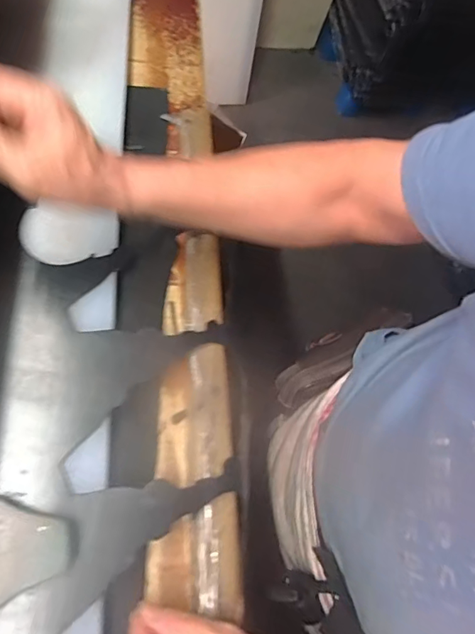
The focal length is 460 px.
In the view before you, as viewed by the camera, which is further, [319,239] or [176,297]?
[176,297]

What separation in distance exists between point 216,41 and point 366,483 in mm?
1696

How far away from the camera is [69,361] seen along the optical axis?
0.397m

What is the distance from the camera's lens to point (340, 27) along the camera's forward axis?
5.427 feet

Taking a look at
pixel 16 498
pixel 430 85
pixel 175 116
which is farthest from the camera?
pixel 430 85

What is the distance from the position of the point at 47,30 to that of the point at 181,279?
422 millimetres

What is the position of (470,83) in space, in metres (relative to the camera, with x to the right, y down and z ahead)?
(0.775, -0.792, 1.548)

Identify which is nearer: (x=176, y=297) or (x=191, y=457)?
(x=191, y=457)

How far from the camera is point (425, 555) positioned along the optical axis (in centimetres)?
30.6

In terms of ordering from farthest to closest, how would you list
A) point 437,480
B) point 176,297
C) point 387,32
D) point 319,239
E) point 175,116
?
1. point 387,32
2. point 175,116
3. point 176,297
4. point 319,239
5. point 437,480

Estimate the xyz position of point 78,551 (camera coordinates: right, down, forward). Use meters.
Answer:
(-0.119, 0.165, 0.361)

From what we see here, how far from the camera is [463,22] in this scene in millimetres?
1418

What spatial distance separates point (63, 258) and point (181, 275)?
122 mm

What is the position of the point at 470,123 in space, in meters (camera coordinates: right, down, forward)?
(0.146, -0.125, 0.298)

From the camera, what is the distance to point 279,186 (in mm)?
370

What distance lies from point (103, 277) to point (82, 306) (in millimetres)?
36

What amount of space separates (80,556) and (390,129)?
1985 mm

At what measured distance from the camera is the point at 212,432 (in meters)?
0.418

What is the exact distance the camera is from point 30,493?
0.363 meters

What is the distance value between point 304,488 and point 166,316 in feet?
0.701

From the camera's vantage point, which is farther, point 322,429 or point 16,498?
point 322,429

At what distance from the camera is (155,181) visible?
32.7 centimetres

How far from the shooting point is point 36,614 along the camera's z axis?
13.52 inches
